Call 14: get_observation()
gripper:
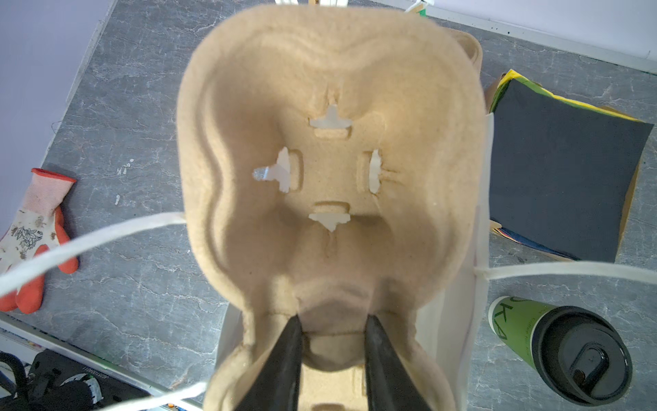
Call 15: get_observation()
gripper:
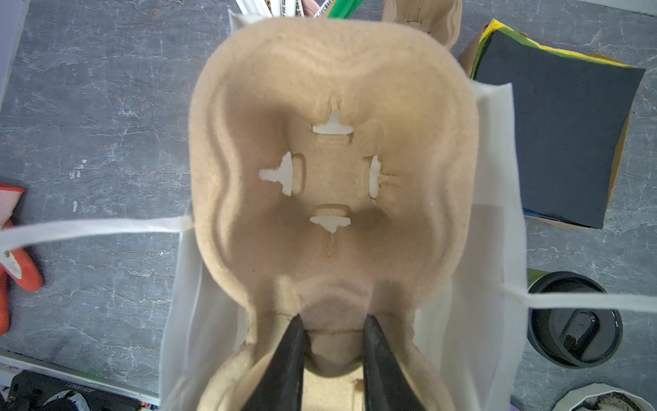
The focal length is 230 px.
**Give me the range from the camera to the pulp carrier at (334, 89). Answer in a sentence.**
Along the camera's viewing axis, the pulp carrier at (334, 89) is 9.3 cm out.

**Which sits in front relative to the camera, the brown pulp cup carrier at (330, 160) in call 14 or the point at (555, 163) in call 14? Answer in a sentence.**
Of the brown pulp cup carrier at (330, 160) in call 14 and the point at (555, 163) in call 14, the camera is closer to the brown pulp cup carrier at (330, 160) in call 14.

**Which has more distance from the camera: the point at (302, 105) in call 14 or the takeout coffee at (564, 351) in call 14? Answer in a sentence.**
Seen from the camera, of the takeout coffee at (564, 351) in call 14 and the point at (302, 105) in call 14 the further one is the takeout coffee at (564, 351) in call 14.

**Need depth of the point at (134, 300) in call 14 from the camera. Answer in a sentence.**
The point at (134, 300) in call 14 sits 38.4 cm from the camera.

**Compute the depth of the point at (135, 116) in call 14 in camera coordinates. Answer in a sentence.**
Seen from the camera, the point at (135, 116) in call 14 lies at a depth of 42.8 cm.

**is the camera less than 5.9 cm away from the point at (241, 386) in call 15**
no

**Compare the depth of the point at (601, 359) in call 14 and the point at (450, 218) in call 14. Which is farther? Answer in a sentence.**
Looking at the point at (601, 359) in call 14 and the point at (450, 218) in call 14, the one further back is the point at (601, 359) in call 14.

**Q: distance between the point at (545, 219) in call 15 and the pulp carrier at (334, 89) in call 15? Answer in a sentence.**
As the crow flies, the point at (545, 219) in call 15 to the pulp carrier at (334, 89) in call 15 is 36.9 cm.

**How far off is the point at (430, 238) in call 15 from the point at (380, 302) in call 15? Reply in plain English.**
Straight-line distance, the point at (380, 302) in call 15 to the point at (430, 238) in call 15: 3.2 cm.

